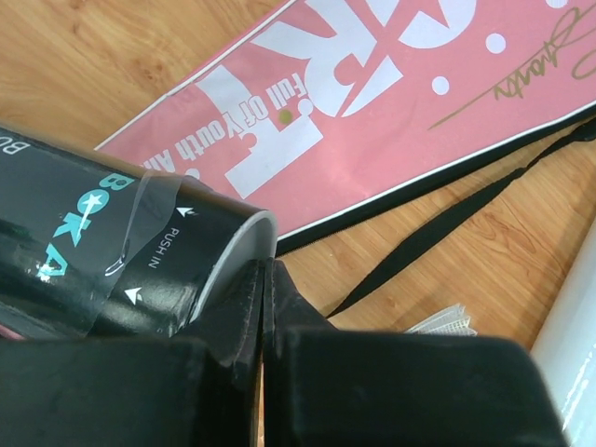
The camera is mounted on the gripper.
1. Find the distance between point (173,343) and the camera. In cm, please. Digits only.
3.4
2. what is distance of point (531,180) to the camera
In cm, please. Digits only.
36.3
3. Range to point (101,142) (cm)? Digits only.
31.4
